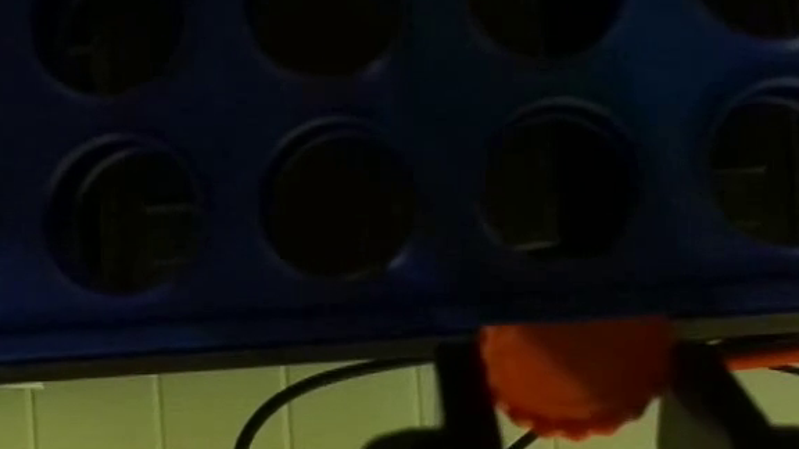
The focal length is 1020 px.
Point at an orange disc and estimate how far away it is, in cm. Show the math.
Location: (579, 372)
Opposite edges: (574, 322), (580, 439)
Size in pixels = sqrt((580 - 574)^2 + (439 - 322)^2) = 117 px
Physical size: about 1.8 cm
Depth = focal length * physical size / size in pixels = 1020 * 1.8 / 117 = 15.7 cm
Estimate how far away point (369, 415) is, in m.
0.620
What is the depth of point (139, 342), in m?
0.160
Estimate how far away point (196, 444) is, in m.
0.638
